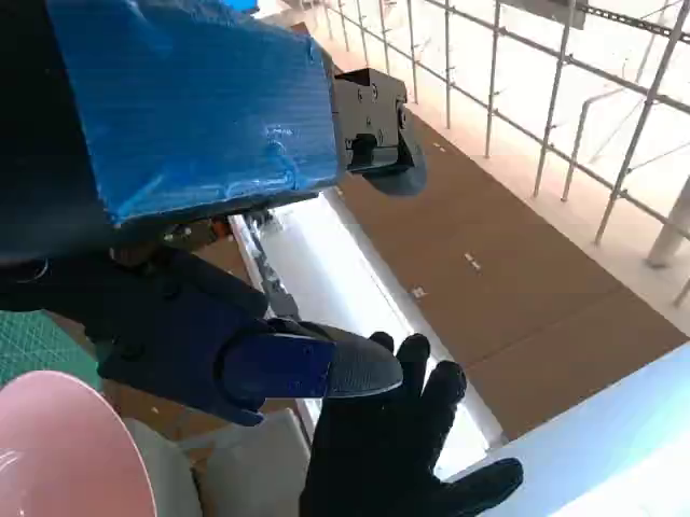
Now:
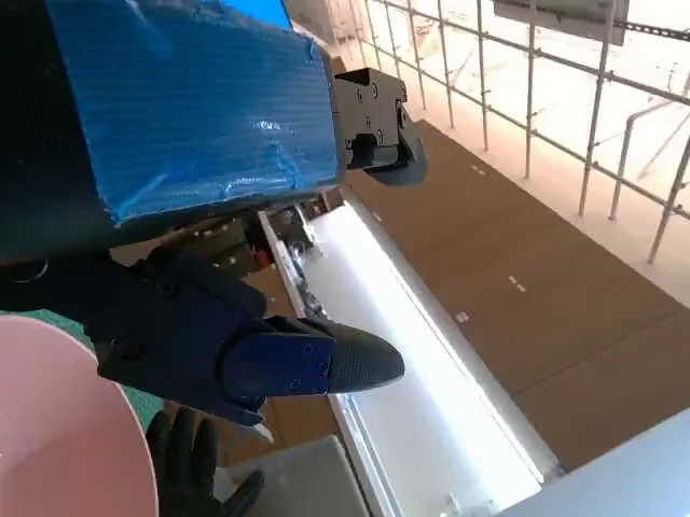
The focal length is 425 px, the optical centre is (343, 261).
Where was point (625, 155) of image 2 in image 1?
[580, 139]
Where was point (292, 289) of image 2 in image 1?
[250, 262]
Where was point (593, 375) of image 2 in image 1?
[539, 349]
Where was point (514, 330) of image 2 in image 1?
[468, 305]
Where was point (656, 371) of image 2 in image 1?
[595, 345]
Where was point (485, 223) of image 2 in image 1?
[444, 200]
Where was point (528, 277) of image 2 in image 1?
[483, 254]
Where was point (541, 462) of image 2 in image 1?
[487, 430]
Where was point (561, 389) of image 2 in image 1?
[509, 362]
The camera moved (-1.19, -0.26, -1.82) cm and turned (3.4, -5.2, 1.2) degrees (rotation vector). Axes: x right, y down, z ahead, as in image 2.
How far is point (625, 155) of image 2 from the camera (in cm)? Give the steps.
Match in image 1: (580, 139)
Lens distortion: small
Without the rotation = (580, 139) rotated by (-3.4, 5.2, -1.2) degrees = (626, 154)
Disparity in x = 626 - 625 = 1 px, too small to triangulate
Estimated depth ≈ 259.4 cm
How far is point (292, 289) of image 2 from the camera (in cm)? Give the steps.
Match in image 1: (250, 262)
Lens distortion: small
Without the rotation = (250, 262) rotated by (-3.4, 5.2, -1.2) degrees = (290, 289)
Disparity in x = 290 - 292 = -2 px, too small to triangulate
Estimated depth ≈ 241.5 cm
